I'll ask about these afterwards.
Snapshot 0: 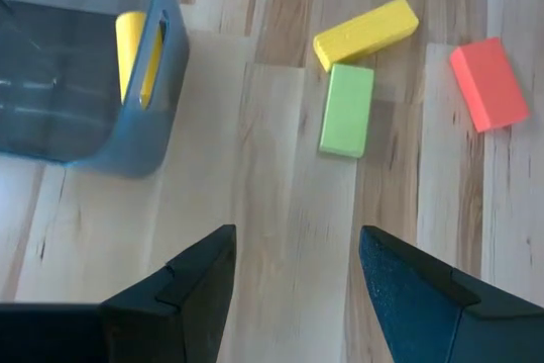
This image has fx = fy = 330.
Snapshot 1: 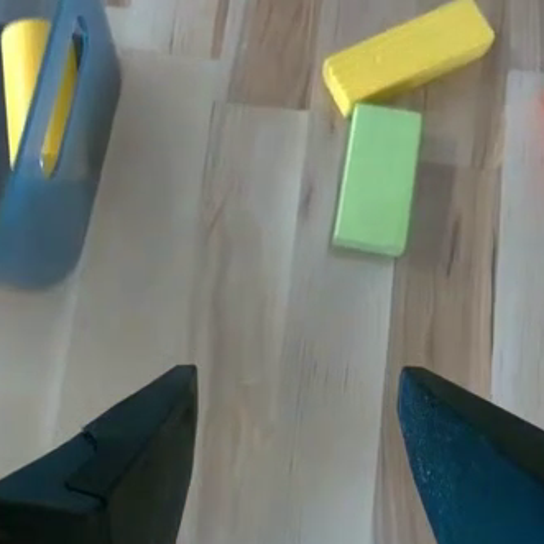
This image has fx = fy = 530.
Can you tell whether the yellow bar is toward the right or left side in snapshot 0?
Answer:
right
